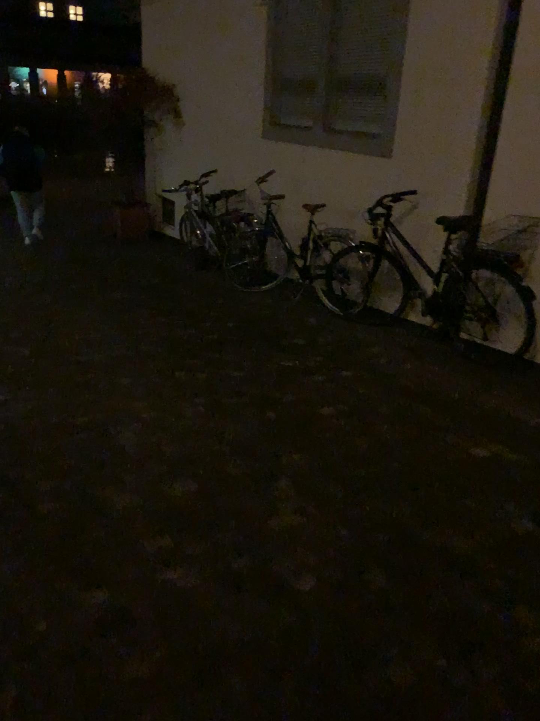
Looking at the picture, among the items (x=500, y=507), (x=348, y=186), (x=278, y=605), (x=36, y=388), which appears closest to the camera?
(x=278, y=605)

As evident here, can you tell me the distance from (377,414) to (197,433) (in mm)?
983

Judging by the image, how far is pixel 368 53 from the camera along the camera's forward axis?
14.7 feet

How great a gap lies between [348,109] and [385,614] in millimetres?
4059

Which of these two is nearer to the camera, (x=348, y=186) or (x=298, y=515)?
(x=298, y=515)

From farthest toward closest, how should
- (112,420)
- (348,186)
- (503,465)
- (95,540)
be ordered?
1. (348,186)
2. (112,420)
3. (503,465)
4. (95,540)

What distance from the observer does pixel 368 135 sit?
4.66m

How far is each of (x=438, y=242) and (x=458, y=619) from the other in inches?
123

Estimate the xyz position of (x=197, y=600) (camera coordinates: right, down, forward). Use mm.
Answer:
(-219, 751, 1808)

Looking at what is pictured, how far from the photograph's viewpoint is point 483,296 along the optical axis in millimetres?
4129

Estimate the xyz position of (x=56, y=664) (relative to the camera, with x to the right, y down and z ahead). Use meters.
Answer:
(-0.57, 0.83, 1.58)

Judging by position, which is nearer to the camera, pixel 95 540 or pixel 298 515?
pixel 95 540

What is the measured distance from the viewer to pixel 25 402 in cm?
313

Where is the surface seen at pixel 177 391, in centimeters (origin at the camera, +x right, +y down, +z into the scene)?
(-52, 22, 338)

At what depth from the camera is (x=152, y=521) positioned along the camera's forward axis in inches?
86.1

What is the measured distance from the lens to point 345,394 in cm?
344

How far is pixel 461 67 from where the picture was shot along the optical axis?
154 inches

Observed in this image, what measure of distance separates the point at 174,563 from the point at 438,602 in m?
0.85

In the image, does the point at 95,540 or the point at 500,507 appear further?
the point at 500,507

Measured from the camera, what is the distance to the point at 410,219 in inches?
177

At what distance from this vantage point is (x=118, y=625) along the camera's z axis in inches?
66.6

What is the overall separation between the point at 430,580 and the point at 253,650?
2.10 ft

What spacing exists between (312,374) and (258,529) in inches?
65.4
